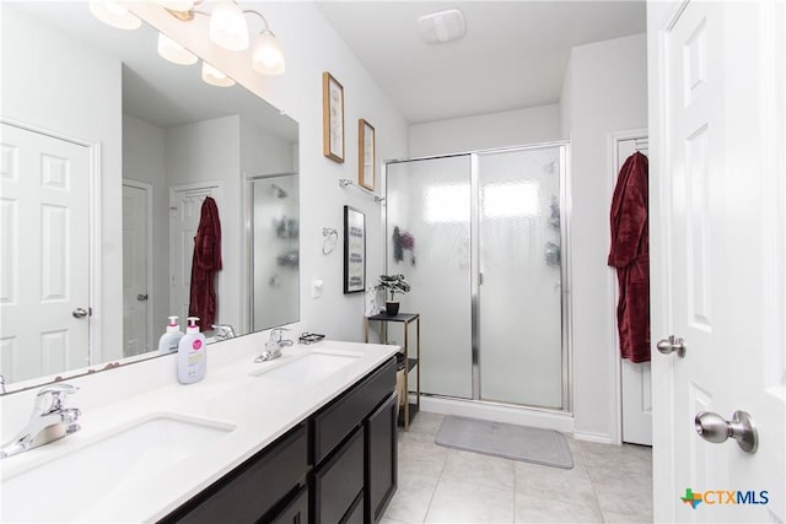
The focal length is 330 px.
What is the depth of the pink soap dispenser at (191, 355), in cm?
112.1
